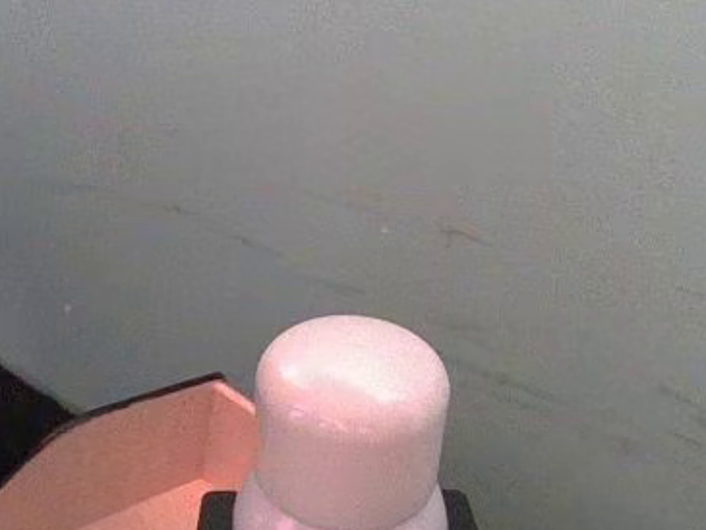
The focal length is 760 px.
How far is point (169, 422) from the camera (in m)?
0.347
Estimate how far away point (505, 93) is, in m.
0.321
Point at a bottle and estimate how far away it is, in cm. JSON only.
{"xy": [339, 509], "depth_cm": 12.6}
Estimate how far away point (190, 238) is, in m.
0.456
